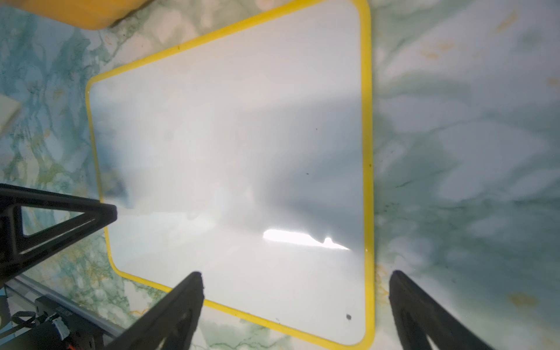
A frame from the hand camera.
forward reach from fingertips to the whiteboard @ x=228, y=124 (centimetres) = 8.7
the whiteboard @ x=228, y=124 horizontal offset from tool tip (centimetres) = 4.7 to the left
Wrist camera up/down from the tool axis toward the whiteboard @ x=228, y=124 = up
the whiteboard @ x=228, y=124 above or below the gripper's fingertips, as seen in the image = above
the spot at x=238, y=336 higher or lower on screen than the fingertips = lower
